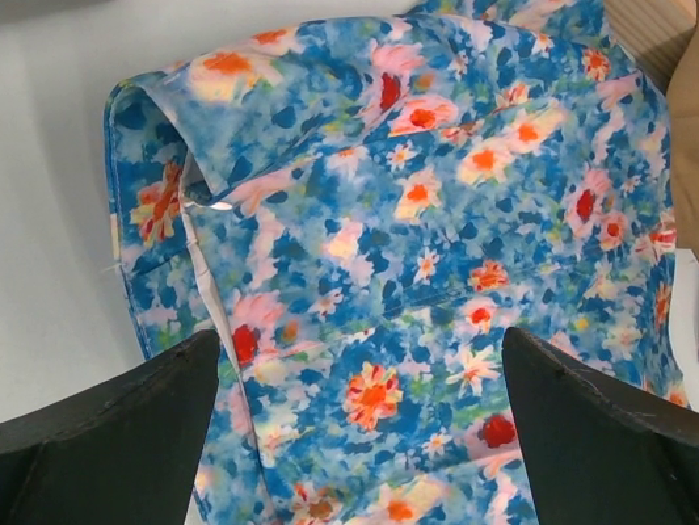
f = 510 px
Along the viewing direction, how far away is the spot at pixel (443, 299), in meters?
Approximately 0.323 meters.

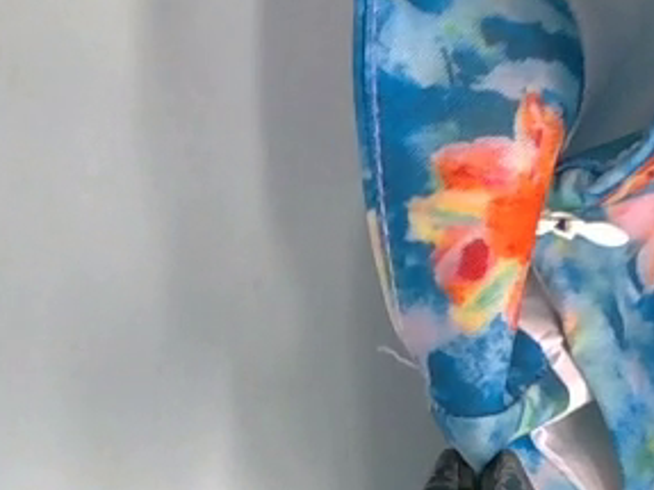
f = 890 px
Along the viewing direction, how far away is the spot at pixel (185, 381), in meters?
Approximately 0.203 meters.

